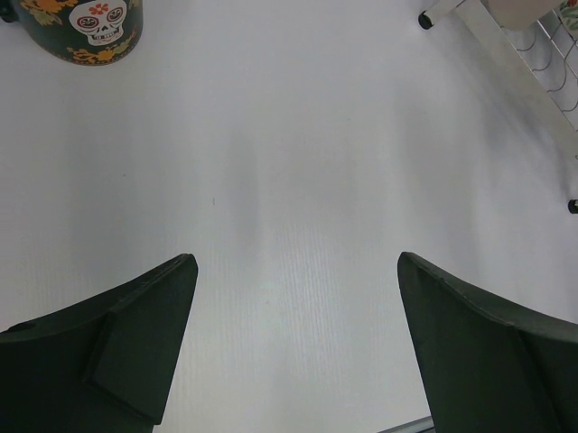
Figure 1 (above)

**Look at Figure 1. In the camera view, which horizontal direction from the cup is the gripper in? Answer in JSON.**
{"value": "right"}

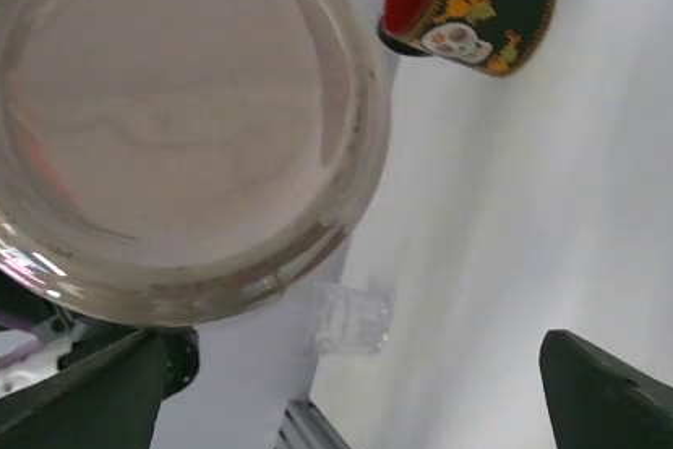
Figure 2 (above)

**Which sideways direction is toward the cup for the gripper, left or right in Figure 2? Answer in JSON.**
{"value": "right"}

